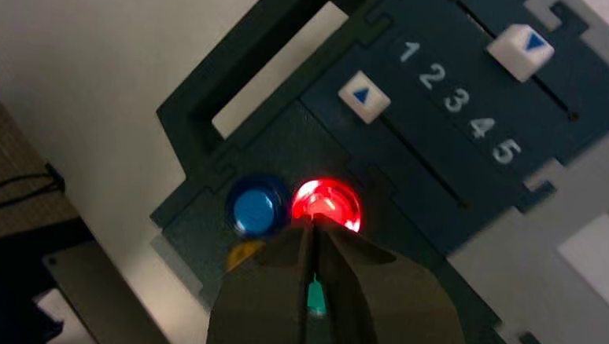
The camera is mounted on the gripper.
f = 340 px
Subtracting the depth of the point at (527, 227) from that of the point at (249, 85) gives 10.9 centimetres.
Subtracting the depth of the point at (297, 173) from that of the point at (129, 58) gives 10.7 centimetres.
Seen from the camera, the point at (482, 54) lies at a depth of 14.5 centimetres.
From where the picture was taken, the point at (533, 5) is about 14.1 centimetres away.
